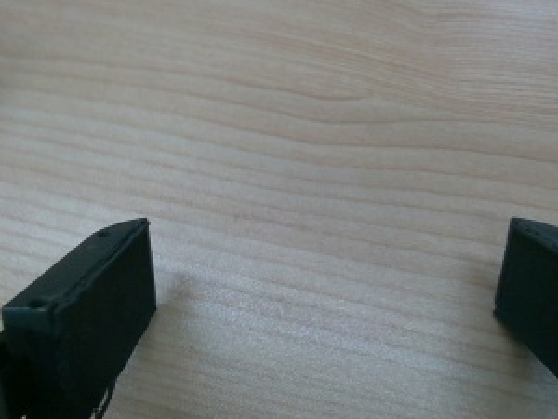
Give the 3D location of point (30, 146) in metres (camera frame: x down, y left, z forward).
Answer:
(-0.020, 0.080, 0.131)

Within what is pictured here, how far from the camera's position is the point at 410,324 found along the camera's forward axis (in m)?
0.098

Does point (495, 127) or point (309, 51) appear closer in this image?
point (495, 127)

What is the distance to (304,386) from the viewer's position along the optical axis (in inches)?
3.65

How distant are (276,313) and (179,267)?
0.029 metres

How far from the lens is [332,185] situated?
0.387 ft

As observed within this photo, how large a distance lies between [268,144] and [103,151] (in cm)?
5.2

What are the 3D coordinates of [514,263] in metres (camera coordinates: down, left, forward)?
(0.011, -0.048, 0.081)

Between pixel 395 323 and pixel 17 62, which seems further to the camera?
pixel 17 62

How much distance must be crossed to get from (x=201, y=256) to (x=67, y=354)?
0.167ft

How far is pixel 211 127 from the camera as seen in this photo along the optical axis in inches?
5.15

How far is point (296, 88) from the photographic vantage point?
0.450ft

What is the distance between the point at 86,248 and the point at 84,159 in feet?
0.202

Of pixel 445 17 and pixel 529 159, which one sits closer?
pixel 529 159

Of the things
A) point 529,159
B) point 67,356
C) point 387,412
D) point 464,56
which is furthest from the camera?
point 464,56

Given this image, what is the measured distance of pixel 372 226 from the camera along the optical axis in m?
0.111

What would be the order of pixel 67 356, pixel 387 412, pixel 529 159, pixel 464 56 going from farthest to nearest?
pixel 464 56
pixel 529 159
pixel 387 412
pixel 67 356

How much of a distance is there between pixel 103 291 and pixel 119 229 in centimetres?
1.7

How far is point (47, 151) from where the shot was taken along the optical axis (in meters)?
0.130

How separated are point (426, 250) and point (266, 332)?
4.7cm

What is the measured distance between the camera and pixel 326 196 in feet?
0.382

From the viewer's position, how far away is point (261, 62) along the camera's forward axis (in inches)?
5.67

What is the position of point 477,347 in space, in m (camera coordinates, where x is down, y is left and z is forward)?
(0.033, -0.047, 0.094)
